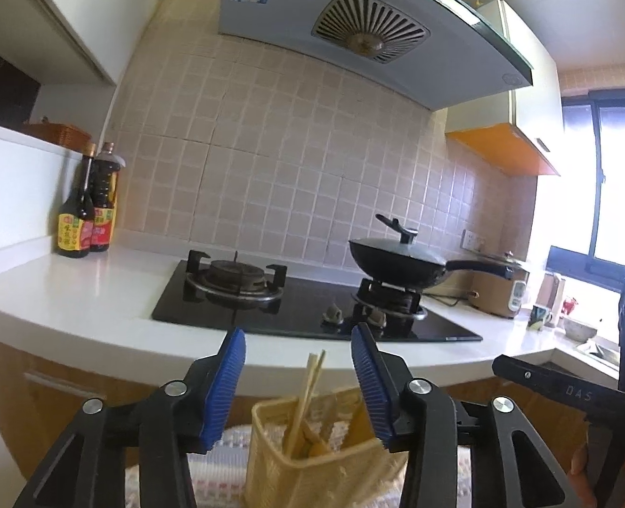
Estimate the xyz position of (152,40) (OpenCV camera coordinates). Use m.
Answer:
(-0.528, -0.734, 0.669)

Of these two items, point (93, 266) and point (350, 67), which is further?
point (350, 67)

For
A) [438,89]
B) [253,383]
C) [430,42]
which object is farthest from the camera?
[438,89]

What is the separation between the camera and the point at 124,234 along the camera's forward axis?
767 mm

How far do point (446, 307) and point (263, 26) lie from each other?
1.163 meters

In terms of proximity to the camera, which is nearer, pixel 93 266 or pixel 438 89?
pixel 93 266

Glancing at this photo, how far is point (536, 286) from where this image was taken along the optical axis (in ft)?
3.686

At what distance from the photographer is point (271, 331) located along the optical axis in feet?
1.466

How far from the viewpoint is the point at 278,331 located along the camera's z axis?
44.9 cm

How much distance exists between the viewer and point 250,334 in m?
0.420

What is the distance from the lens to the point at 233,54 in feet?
2.552

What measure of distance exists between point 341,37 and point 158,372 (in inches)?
38.76

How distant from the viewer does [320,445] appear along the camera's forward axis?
203 mm

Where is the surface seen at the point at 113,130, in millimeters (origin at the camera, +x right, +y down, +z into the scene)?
(-625, -399, 698)

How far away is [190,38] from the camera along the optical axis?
714 millimetres

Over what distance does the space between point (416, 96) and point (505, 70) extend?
438 mm

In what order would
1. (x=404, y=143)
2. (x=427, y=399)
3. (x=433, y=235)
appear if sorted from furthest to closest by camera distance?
(x=433, y=235)
(x=404, y=143)
(x=427, y=399)

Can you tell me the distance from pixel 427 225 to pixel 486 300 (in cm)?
41.4

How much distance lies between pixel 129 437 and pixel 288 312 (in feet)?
1.643

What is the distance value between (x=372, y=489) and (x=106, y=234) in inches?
31.74

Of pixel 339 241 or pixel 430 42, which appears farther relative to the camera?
pixel 339 241

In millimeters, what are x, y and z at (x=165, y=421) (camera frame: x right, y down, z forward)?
(-39, 45, 61)

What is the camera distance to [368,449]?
0.191m
